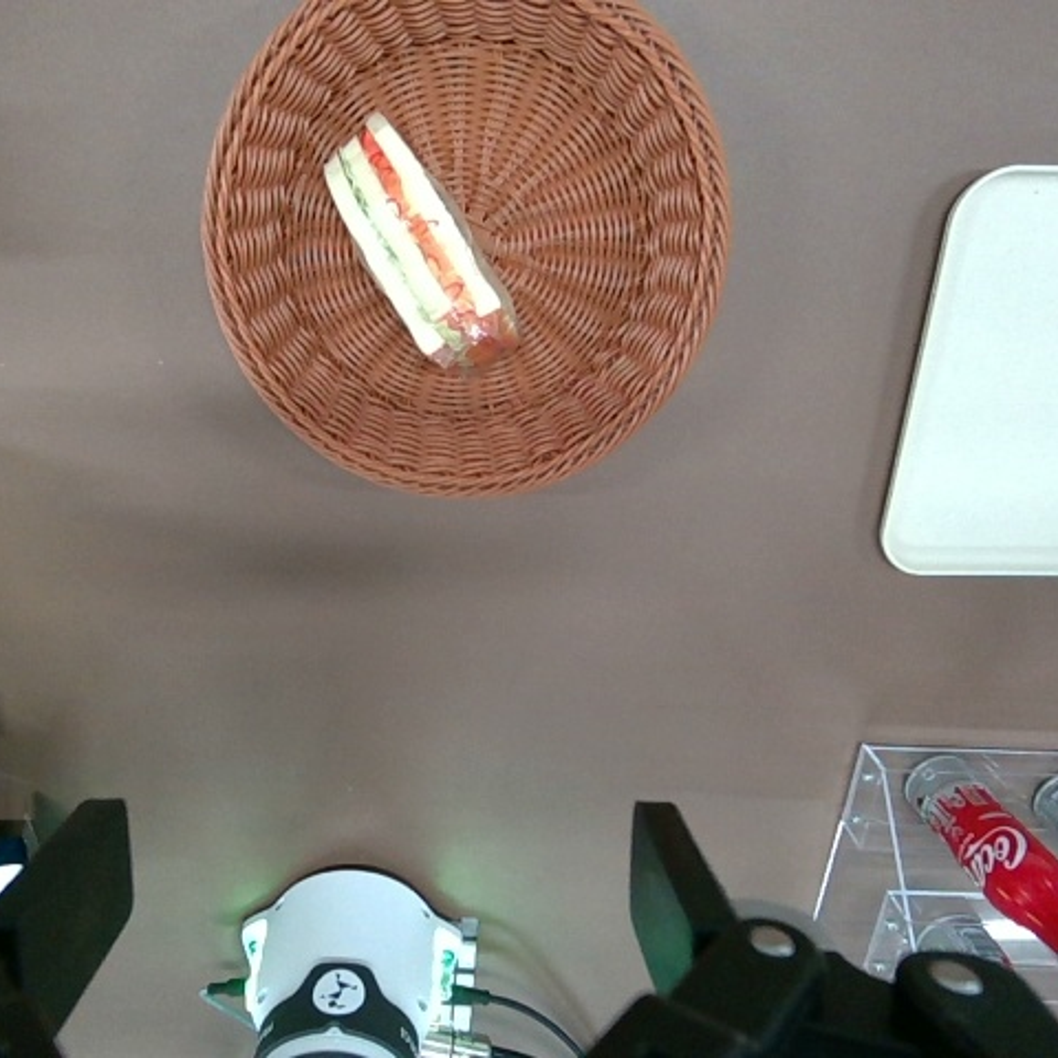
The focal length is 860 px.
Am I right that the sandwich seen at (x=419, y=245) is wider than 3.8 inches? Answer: No.
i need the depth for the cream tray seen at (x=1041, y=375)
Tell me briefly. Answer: Roughly 21.9 inches from the viewpoint.
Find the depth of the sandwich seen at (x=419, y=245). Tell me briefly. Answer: 17.2 inches or so.
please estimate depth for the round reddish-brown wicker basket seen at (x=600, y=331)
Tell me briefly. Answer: Looks like 21.2 inches.
